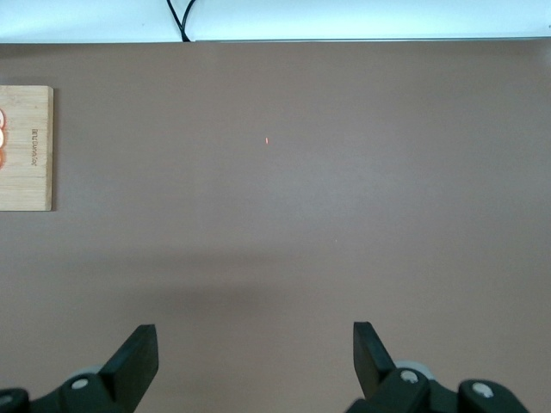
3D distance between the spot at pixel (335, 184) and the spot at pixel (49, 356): 63.4cm
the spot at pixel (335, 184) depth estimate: 62.9cm
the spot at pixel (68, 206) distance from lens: 63.5cm
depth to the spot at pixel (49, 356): 62.8cm
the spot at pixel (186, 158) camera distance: 63.4cm
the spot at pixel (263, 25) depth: 63.2cm
